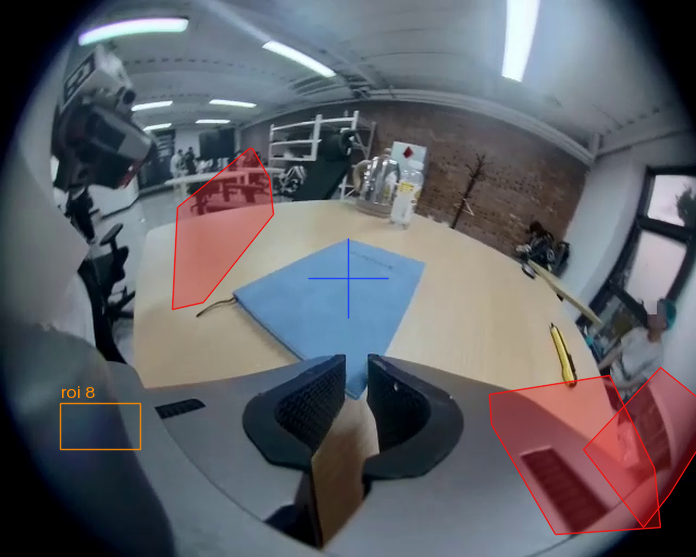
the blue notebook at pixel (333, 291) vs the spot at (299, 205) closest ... blue notebook at pixel (333, 291)
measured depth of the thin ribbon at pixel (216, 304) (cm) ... 14.7
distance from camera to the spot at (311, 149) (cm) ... 309.1
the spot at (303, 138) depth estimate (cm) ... 322.3
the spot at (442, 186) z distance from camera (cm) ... 252.1
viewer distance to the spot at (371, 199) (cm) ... 54.2
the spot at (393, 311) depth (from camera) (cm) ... 17.4
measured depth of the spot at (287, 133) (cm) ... 335.9
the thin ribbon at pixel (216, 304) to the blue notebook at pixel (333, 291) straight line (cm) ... 13.1
